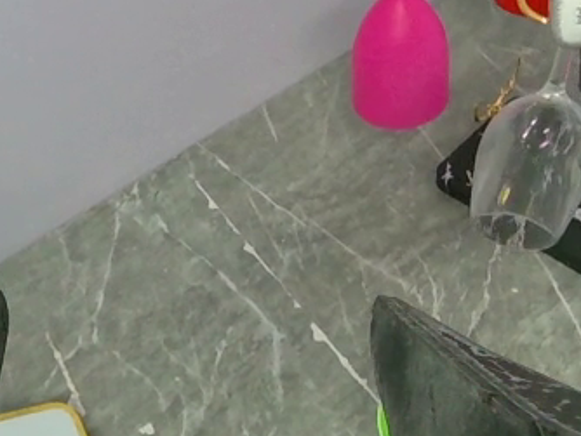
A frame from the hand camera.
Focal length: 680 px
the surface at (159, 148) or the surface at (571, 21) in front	The surface at (571, 21)
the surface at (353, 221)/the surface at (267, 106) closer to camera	The surface at (353, 221)
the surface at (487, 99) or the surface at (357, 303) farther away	The surface at (487, 99)
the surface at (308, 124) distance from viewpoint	79.2 cm
